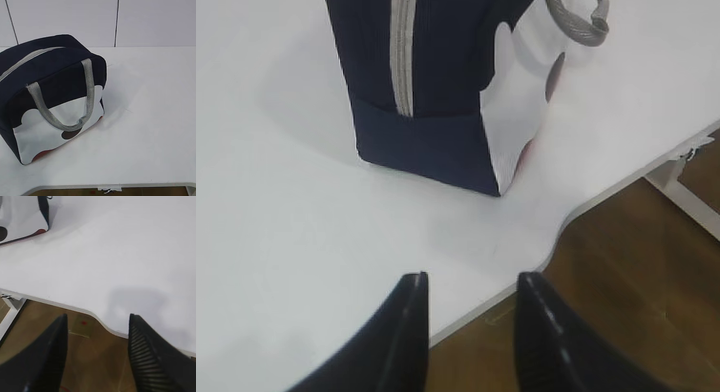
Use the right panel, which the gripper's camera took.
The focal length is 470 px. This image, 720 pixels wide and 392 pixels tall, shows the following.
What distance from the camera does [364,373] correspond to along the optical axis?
0.075 metres

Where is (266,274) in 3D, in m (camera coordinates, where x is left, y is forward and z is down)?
(0.157, 0.392, 0.065)

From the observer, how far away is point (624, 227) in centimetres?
125.4

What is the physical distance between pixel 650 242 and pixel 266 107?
1020 mm

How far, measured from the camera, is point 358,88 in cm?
35.6

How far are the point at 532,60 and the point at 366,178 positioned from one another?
0.186 metres

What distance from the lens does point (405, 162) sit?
1.370 ft

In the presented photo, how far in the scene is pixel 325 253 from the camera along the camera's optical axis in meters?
0.399

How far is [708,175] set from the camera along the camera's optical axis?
131.3 cm

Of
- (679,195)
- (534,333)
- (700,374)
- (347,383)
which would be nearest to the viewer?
(347,383)

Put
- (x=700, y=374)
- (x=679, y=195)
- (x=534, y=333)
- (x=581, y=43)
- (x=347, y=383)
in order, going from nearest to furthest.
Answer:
(x=347, y=383), (x=534, y=333), (x=581, y=43), (x=700, y=374), (x=679, y=195)

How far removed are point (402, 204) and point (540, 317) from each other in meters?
0.335

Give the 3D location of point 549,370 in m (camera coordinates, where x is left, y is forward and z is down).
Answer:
(-0.016, 0.083, 0.030)

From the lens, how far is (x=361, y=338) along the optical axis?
87 millimetres

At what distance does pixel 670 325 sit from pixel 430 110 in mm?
980

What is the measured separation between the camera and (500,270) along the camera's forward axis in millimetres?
376

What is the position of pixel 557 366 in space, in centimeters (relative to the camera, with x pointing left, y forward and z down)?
(-1.6, 7.8, 2.8)

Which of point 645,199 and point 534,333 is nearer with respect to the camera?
point 534,333

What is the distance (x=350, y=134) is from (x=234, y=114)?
13.9 cm

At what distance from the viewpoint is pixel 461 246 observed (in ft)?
1.285

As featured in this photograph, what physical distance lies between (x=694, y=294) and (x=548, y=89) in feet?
2.991

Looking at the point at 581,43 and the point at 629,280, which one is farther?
the point at 629,280
